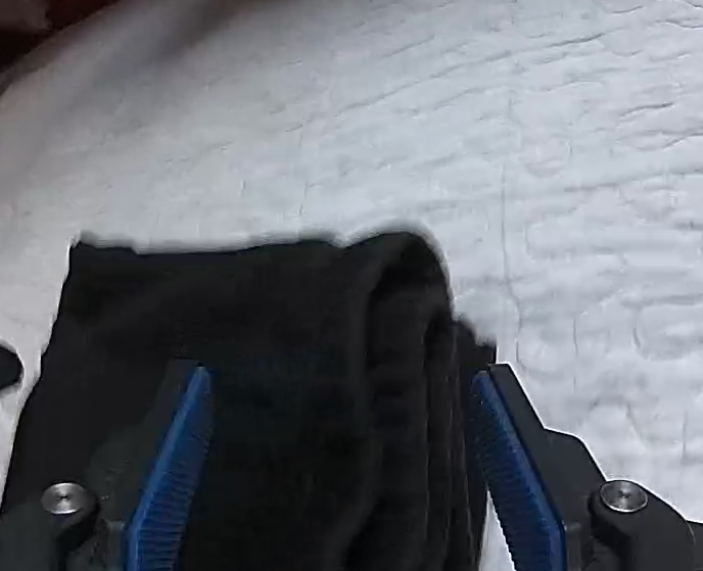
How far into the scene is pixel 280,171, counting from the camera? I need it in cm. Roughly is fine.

27 cm

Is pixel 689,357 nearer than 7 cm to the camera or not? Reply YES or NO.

NO

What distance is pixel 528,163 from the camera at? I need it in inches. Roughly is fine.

8 in

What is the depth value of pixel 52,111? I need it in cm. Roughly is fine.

49 cm

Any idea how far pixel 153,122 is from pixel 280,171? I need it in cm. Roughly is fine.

14 cm

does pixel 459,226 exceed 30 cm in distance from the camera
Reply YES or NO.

NO

